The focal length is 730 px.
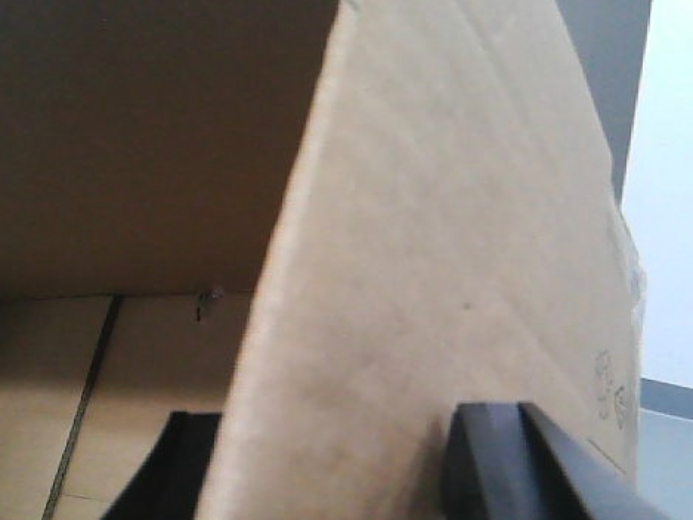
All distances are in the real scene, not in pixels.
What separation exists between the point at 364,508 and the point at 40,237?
327 millimetres

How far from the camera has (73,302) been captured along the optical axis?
456 millimetres

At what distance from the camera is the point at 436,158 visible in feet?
0.376

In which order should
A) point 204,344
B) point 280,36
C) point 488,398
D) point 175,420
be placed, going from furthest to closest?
point 204,344 → point 280,36 → point 488,398 → point 175,420

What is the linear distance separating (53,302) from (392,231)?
16.13 inches

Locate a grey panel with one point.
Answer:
(621, 12)

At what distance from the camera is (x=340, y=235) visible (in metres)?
0.093

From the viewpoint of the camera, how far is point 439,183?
0.115m

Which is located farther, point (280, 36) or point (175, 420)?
point (280, 36)

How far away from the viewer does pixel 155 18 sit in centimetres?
18.4

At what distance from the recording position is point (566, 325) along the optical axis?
18.2cm

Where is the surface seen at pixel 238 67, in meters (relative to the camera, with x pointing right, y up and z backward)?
(-0.029, 0.052, -0.198)

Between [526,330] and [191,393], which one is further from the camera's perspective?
[191,393]

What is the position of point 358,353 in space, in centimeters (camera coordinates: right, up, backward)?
(0.2, -1.2, -9.3)

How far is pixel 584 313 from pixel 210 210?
181mm

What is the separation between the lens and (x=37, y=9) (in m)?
0.194

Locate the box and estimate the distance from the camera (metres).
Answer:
(461,217), 0.127 metres

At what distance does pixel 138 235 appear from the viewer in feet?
1.181

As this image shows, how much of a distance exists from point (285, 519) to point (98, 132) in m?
0.225
